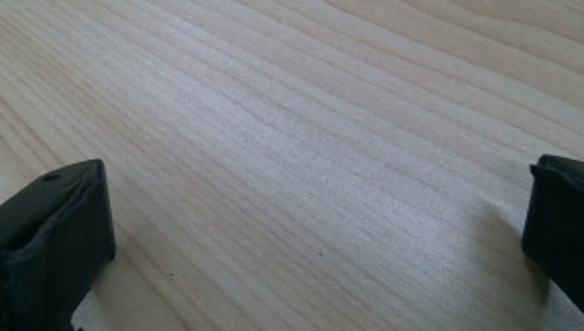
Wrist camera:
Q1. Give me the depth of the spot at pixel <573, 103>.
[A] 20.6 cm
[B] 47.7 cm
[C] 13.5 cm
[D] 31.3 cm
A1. C

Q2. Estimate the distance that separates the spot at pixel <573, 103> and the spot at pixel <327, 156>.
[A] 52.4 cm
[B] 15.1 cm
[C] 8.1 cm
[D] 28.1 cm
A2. C

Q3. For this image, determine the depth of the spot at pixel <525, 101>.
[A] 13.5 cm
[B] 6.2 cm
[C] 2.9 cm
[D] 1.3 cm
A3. A

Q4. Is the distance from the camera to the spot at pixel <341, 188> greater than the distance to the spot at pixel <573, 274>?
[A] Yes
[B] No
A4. A

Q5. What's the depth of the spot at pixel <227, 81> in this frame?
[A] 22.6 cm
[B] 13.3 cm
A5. B

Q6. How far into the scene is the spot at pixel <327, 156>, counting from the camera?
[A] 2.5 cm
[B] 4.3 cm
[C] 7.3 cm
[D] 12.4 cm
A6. D

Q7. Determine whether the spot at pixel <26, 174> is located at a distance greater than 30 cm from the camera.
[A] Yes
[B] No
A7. B

